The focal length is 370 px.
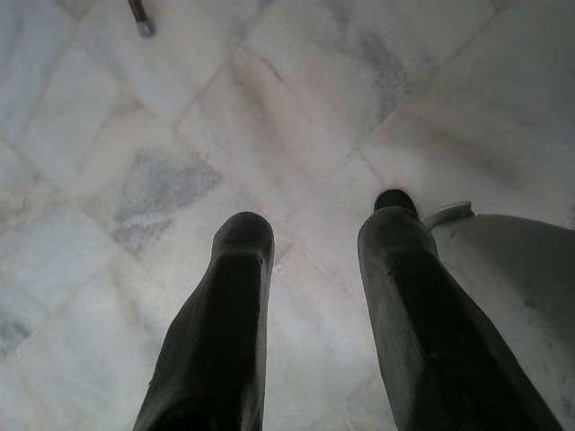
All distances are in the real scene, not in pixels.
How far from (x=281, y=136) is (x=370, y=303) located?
0.537m

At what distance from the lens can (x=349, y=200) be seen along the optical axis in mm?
597

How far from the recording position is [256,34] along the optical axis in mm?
593

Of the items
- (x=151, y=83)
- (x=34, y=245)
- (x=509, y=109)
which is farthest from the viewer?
(x=34, y=245)

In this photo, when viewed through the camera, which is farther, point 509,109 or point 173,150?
point 173,150

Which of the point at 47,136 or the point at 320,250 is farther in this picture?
the point at 47,136

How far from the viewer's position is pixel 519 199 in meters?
0.557

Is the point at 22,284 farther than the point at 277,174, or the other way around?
the point at 22,284

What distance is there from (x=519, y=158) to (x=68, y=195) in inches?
30.44

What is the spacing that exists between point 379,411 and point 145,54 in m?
0.733

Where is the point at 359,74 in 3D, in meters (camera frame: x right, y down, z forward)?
(0.108, -0.219, 0.574)

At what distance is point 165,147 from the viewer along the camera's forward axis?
0.640m

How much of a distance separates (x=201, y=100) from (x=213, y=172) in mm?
123

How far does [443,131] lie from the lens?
563 mm

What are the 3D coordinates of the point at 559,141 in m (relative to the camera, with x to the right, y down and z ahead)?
(0.396, -0.108, 0.540)

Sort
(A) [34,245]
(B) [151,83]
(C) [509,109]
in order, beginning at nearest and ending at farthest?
(C) [509,109] < (B) [151,83] < (A) [34,245]

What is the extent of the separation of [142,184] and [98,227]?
0.408ft

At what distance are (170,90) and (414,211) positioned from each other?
1.482 ft

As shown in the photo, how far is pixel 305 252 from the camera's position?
2.034 feet

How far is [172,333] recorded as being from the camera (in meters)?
0.073

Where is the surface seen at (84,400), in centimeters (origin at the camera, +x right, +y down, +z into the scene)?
(-41.3, 37.5, 73.6)

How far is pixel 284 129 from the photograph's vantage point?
0.602 meters

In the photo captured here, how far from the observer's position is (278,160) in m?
0.609
